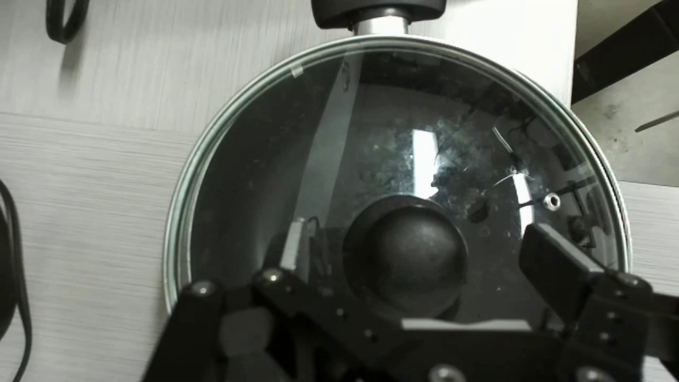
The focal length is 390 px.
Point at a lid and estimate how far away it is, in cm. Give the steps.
Position in the image: (266, 175)
Edges: (197, 148), (620, 207)
Span in the image = √((620 − 197)² + (207 − 148)²) = 427 px
True span ≈ 23.4 cm
Depth = focal length × true span ÷ span in the image = 390 × 23.4 ÷ 427 = 21.4 cm
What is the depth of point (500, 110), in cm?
23.0
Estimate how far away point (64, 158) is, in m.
0.34
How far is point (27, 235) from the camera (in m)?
0.34
